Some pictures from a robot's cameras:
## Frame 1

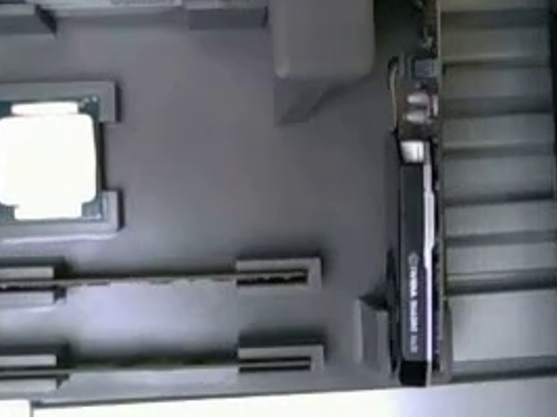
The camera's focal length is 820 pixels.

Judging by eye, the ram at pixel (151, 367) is 34.8 cm from the camera.
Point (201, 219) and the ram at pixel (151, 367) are 6.7 cm apart.
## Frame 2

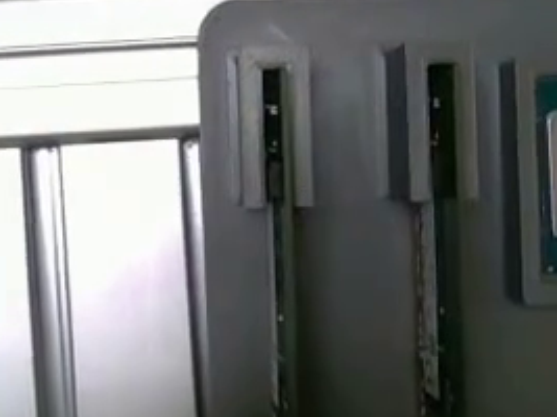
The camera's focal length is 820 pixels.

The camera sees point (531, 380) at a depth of 20.6 cm.
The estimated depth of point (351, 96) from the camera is 19.7 cm.
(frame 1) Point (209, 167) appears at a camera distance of 36.2 cm.
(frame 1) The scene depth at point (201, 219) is 36.1 cm.
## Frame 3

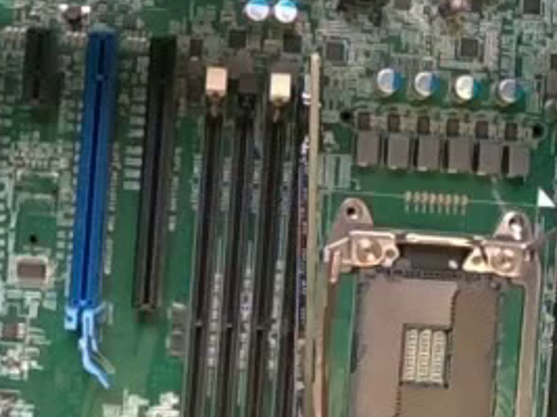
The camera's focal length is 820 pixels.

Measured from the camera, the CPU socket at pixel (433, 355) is 28.6 cm away.
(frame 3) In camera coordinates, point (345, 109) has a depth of 28.1 cm.
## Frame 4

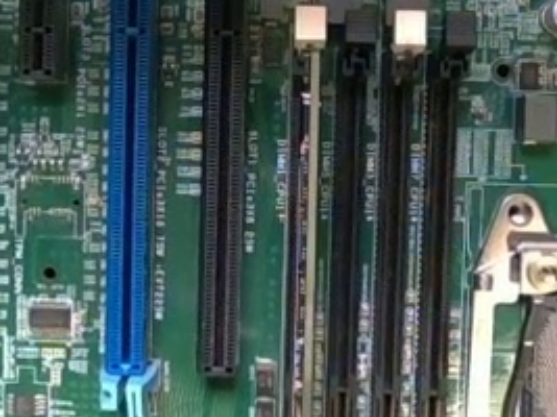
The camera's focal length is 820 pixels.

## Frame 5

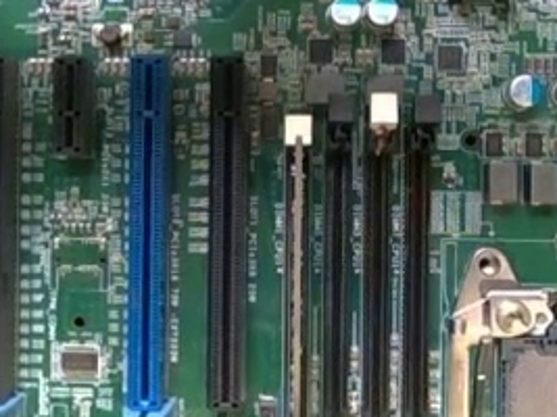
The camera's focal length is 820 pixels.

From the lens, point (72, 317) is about 21.9 cm away.
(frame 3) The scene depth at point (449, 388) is 28.7 cm.
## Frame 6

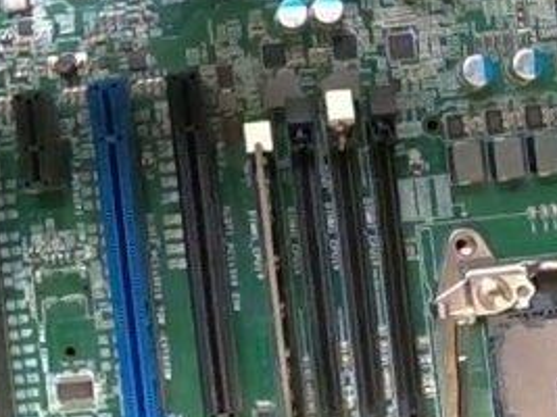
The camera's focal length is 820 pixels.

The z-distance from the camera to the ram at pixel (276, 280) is 21.5 cm.
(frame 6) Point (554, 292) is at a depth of 21.8 cm.
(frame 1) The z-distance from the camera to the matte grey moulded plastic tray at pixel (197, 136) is 36.2 cm.
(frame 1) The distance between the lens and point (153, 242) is 36.0 cm.
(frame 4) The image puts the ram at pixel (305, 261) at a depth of 18.7 cm.
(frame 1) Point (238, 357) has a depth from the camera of 34.7 cm.
